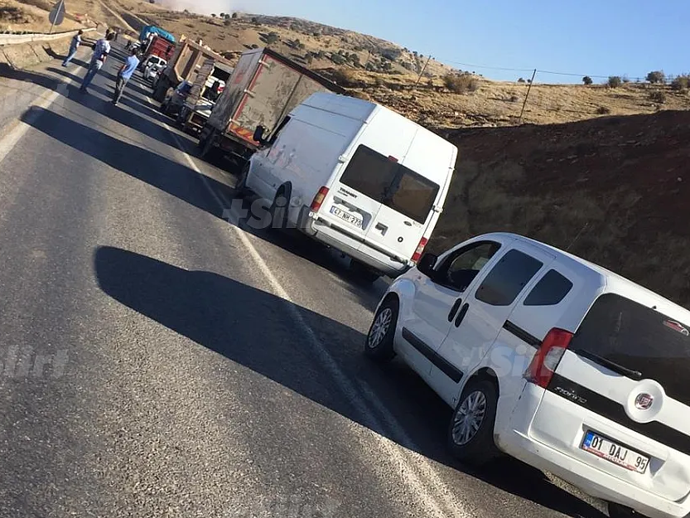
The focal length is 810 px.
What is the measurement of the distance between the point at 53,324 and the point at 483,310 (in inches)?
135

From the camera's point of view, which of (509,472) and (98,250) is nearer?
(509,472)

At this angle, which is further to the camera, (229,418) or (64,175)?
(64,175)

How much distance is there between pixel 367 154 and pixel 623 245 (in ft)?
30.9

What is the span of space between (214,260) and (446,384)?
13.7 feet

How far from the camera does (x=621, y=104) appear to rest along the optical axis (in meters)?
53.1

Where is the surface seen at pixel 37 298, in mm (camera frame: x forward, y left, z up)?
(6415, 2460, -318)

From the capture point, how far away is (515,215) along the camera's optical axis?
22.2 meters

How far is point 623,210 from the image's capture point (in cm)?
2184

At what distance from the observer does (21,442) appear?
4.26 metres

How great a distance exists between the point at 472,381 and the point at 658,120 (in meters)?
28.9

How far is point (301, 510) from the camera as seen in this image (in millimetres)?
4533

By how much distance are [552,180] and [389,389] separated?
20.3 metres

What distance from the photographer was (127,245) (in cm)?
920

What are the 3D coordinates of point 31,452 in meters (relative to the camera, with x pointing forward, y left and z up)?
(4.19, 1.64, -1.01)

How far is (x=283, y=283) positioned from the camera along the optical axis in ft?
34.0

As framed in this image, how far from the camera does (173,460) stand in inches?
183

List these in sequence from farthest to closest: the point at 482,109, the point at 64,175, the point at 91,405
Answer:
the point at 482,109 > the point at 64,175 > the point at 91,405

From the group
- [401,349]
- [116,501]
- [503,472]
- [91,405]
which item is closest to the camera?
[116,501]

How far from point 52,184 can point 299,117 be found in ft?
17.5

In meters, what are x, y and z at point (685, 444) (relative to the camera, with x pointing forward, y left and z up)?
(5.83, -2.40, -1.31)

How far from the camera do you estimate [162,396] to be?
18.0 ft

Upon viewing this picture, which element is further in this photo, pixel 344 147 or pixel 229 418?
pixel 344 147
